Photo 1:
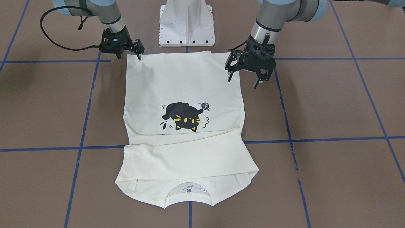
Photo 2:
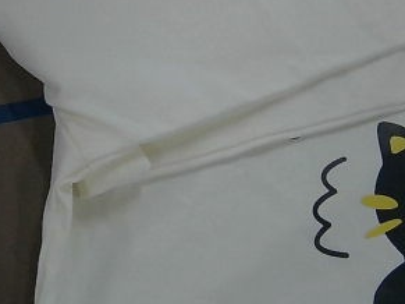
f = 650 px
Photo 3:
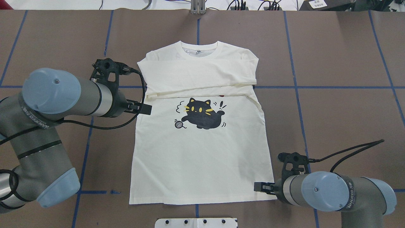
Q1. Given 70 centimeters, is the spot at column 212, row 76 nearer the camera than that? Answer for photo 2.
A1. Yes

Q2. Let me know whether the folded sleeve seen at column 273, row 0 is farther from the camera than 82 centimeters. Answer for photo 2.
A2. No

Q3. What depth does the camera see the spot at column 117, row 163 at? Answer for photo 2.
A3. Roughly 33.1 centimeters

